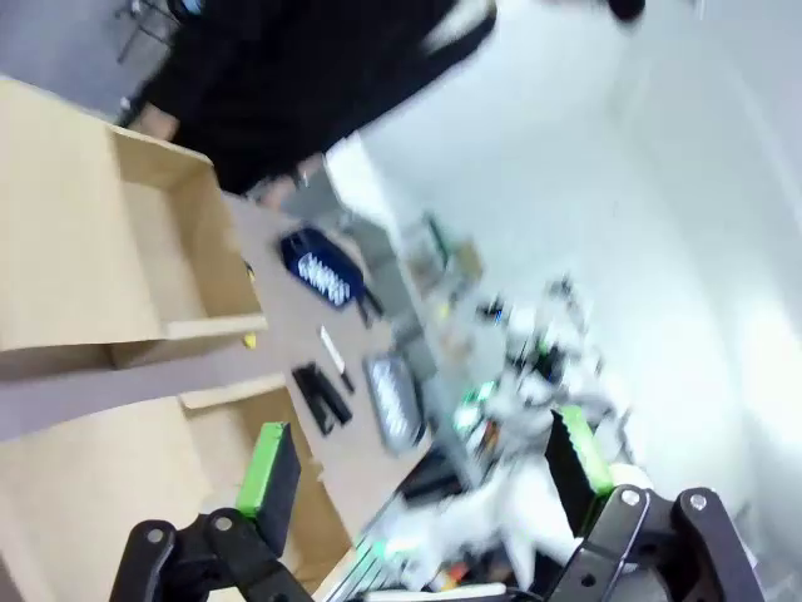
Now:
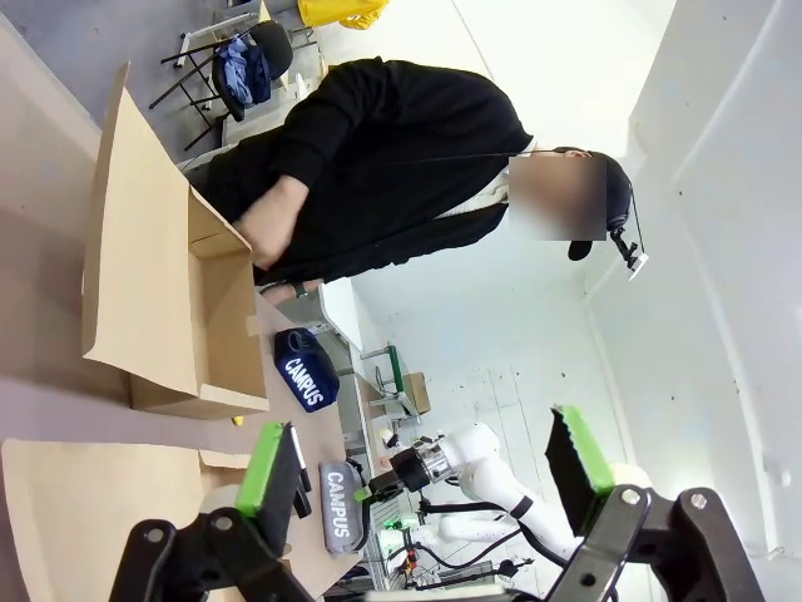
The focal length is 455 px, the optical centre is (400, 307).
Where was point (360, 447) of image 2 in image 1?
[413, 329]
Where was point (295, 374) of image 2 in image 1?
[311, 274]
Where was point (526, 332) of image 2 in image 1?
[565, 175]
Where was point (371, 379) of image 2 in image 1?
[416, 254]
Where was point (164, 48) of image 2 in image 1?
[115, 2]
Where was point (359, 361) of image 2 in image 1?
[396, 239]
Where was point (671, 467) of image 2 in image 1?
[735, 294]
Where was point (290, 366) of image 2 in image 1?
[303, 267]
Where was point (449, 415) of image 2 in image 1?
[504, 273]
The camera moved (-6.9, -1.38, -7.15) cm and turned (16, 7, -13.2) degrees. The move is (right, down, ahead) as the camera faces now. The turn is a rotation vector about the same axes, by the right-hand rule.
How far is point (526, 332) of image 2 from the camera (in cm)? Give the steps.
Same point in image 1: (565, 175)
Lens distortion: too large to triangulate
Depth by eye ≈ 357.9 cm
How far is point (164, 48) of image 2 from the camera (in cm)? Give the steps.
Same point in image 1: (115, 2)
Lens distortion: too large to triangulate
Depth by eye ≈ 201.0 cm
